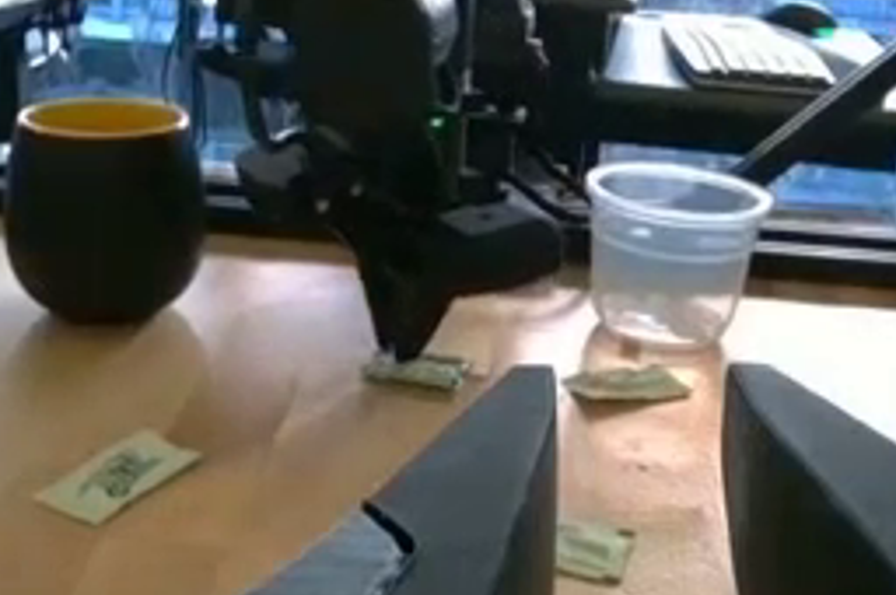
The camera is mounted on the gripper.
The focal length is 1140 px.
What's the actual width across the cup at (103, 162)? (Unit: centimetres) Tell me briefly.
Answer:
Maybe 10.0 cm.
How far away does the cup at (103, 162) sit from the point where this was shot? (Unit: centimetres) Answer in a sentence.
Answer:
The cup at (103, 162) sits about 57.0 cm away.
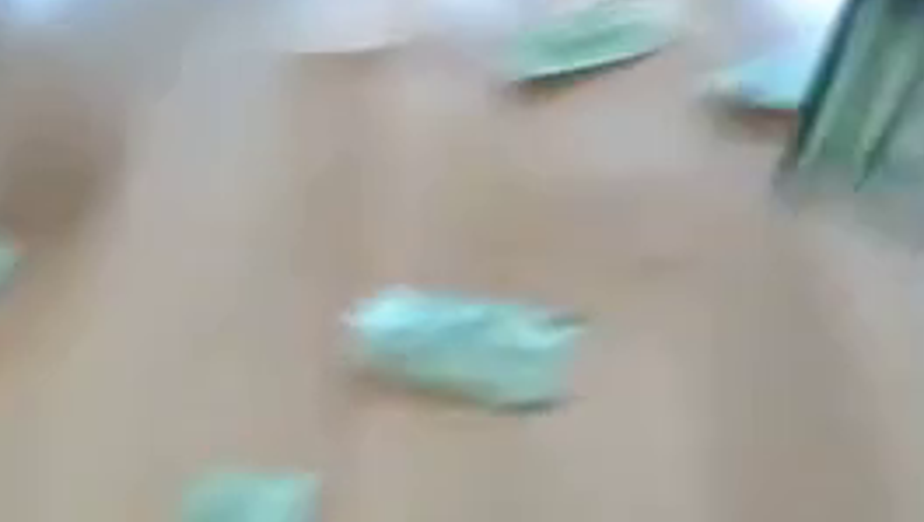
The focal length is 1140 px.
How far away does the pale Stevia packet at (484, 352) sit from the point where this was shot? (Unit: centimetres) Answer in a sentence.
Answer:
The pale Stevia packet at (484, 352) sits about 33.6 cm away.
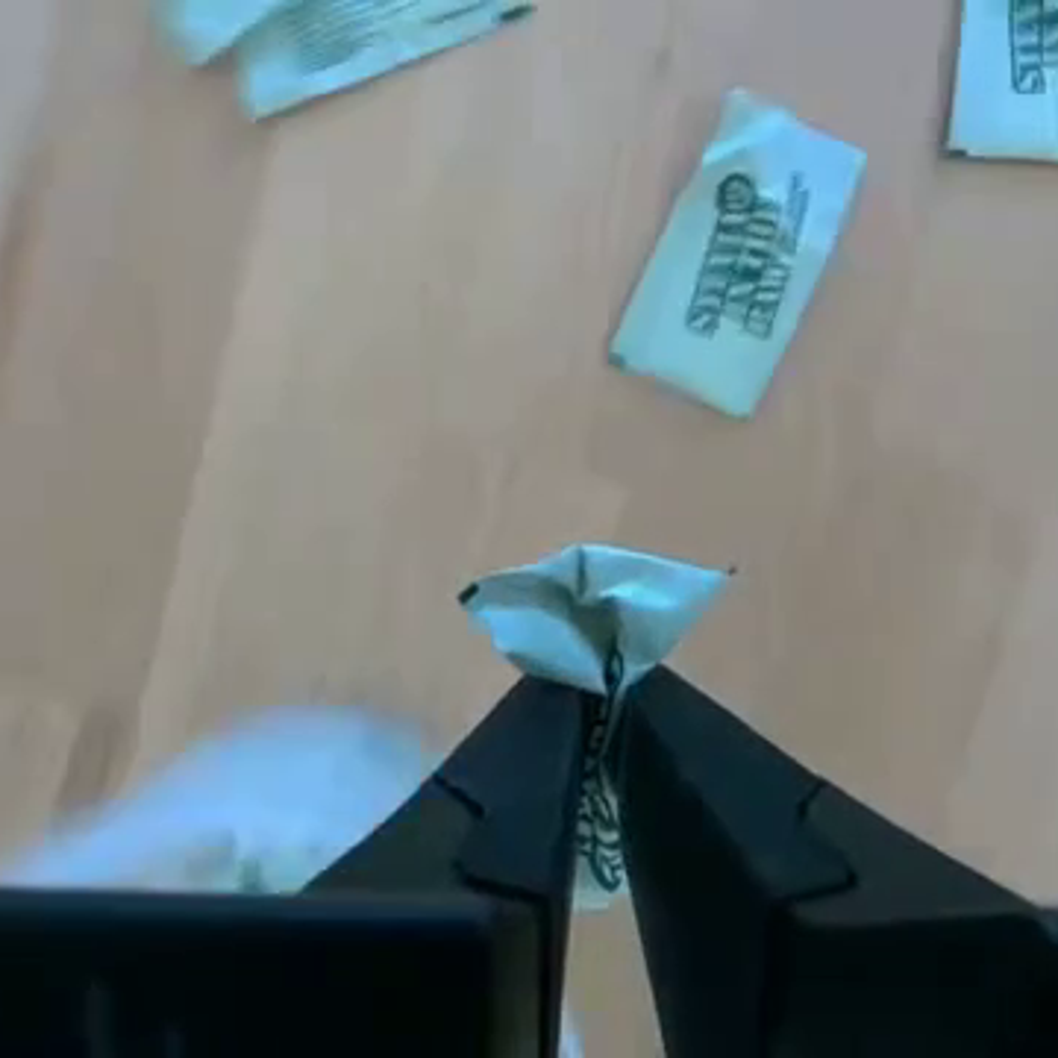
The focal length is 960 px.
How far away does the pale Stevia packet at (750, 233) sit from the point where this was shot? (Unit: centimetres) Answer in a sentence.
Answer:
The pale Stevia packet at (750, 233) sits about 20.3 cm away.
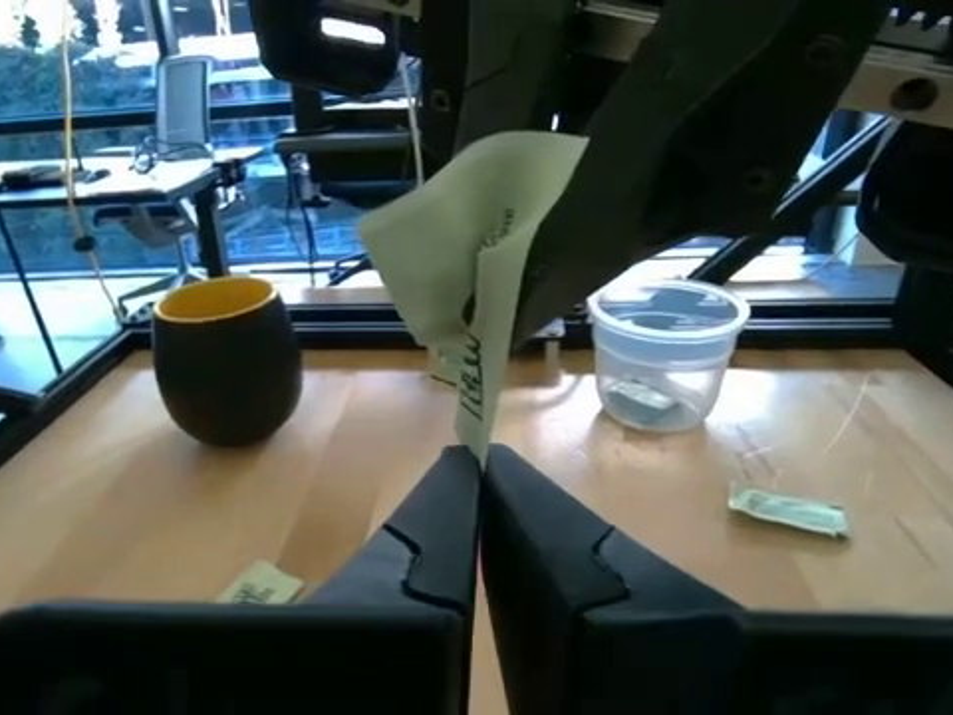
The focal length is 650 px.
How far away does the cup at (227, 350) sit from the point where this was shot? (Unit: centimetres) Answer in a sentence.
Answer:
The cup at (227, 350) sits about 43.1 cm away.
